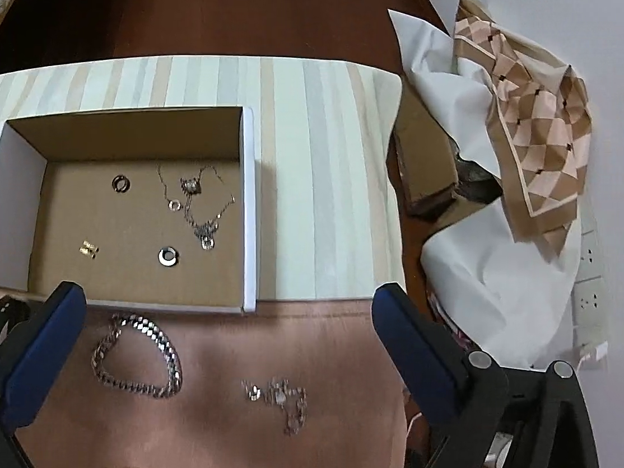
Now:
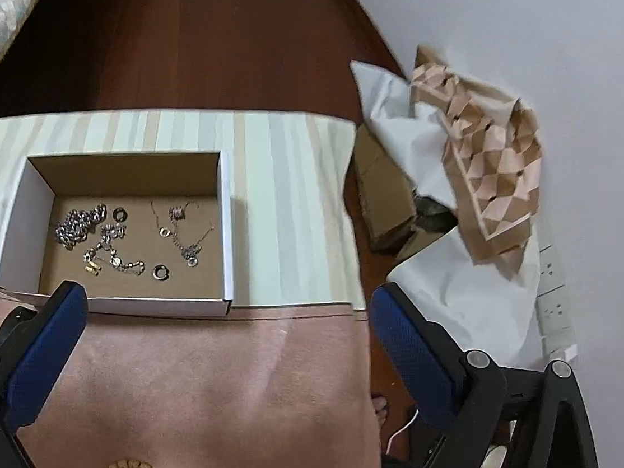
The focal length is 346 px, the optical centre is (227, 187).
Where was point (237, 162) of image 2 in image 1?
[264, 119]
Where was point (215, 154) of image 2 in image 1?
[237, 109]
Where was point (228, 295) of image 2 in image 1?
[248, 302]
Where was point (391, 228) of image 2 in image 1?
[431, 193]
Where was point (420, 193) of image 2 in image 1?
[463, 157]
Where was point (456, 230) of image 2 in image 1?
[499, 202]
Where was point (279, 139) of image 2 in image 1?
[315, 91]
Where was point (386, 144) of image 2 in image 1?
[428, 100]
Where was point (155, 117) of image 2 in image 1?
[166, 65]
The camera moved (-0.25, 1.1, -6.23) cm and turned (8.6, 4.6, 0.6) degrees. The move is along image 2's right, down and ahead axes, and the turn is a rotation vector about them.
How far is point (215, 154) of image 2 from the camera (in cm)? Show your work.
Same point in image 1: (237, 109)
Lens distortion: small
Without the rotation = (237, 109) rotated by (-8.6, -4.6, -0.6) degrees = (209, 162)
Shift in y = 162 − 154 = 8 px, too small to triangulate
Estimated depth ≈ 27.6 cm
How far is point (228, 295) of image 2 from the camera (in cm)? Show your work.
Same point in image 1: (248, 302)
Lens distortion: small
Without the rotation = (248, 302) rotated by (-8.6, -4.6, -0.6) degrees = (222, 363)
Shift in y = 363 − 295 = 68 px
Pixels from centre = 363 − 187 = 176 px
Depth = (focal length × move down − pixels from centre × move ahead) / shift = (346 × 1.1 − 176 × (-6.23)) / 68 = (380.6 − (-1096.48)) / 68 = 1477.08 / 68 = 21.7 cm
